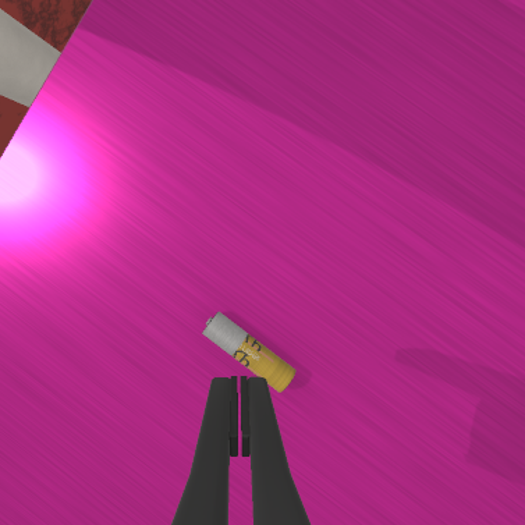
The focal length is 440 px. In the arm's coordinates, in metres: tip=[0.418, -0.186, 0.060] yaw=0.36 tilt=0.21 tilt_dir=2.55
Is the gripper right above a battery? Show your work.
Battery: at (249, 351)
Where the gripper would land: (259, 319)
Error right in the image: about -0.004 m
Error up in the image: about -0.013 m
Image right, in the arm's axes = (cos(yaw), sin(yaw)) = (cos(0.36), sin(0.36)) = (0.936, 0.352)
Image up, in the arm's axes = (-sin(yaw), cos(yaw)) = (-0.352, 0.936)
Move = error right * image right + error up * image up = -0.004 * (0.936, 0.352) + (-0.013) * (-0.352, 0.936) = (0.001, -0.014) m
Goal = tip + move = (0.418, -0.186) + (0.001, -0.014) = (0.419, -0.200) m
Distance to move = sqrt(0.001^2 + (-0.014)^2) = 0.014 m
Lined up (within 0.02 m)? 0.014 < 0.02, so yes
